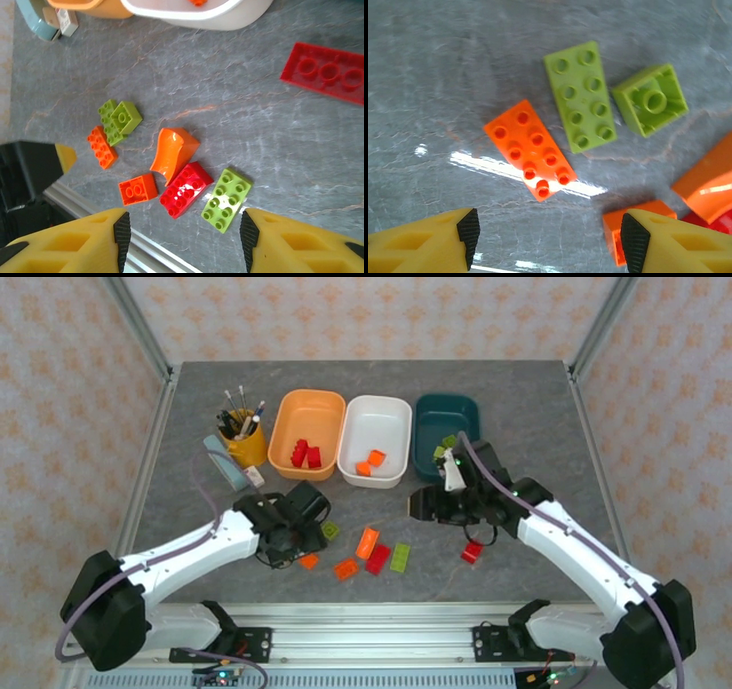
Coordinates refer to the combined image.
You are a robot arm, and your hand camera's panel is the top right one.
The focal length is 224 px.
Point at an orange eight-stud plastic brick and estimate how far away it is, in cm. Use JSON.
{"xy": [530, 149], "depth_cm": 14.0}
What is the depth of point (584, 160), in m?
0.159
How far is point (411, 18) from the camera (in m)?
0.121
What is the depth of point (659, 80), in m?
0.132
